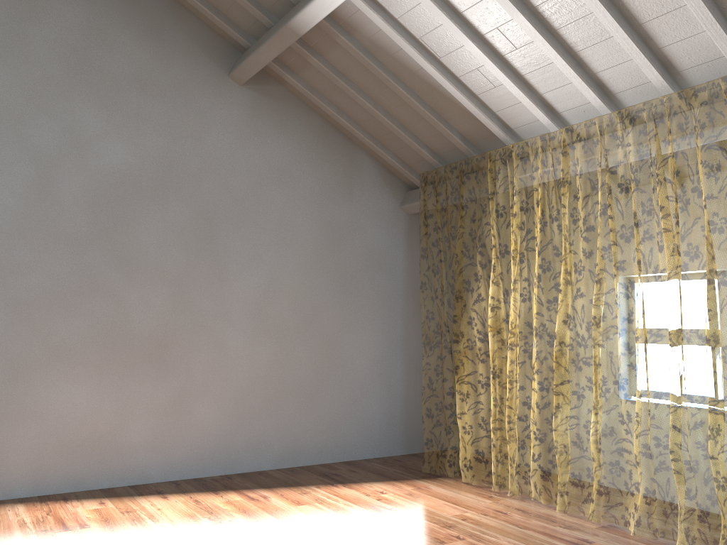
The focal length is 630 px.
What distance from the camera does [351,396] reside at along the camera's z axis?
18.6ft

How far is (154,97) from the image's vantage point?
16.0 feet

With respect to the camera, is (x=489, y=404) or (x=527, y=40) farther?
(x=489, y=404)

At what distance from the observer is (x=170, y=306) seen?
484 cm

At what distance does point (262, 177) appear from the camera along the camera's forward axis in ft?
17.5

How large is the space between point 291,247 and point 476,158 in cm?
1039

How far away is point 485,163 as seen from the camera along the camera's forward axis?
14282 millimetres

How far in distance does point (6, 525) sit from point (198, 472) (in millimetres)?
1475

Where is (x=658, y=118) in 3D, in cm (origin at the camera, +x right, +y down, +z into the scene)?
(542, -282, 1157)

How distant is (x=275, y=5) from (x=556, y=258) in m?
10.4

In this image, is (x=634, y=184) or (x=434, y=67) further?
(x=634, y=184)

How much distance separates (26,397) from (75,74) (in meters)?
2.32

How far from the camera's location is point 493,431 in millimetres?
21431

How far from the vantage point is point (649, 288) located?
39.5ft

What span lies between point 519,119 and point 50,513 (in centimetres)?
411

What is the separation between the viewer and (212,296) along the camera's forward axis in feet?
16.5

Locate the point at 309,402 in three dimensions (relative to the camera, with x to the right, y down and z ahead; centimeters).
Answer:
(-46, 112, 544)

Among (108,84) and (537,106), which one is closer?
(537,106)

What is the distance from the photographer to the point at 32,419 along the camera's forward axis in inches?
168

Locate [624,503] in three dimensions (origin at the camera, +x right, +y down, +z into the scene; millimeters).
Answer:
(4674, 4140, 11278)

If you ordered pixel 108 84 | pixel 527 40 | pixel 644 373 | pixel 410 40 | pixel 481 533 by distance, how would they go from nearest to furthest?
1. pixel 481 533
2. pixel 527 40
3. pixel 410 40
4. pixel 108 84
5. pixel 644 373

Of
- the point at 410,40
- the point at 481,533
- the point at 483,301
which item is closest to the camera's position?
the point at 481,533

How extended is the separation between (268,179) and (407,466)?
275 centimetres
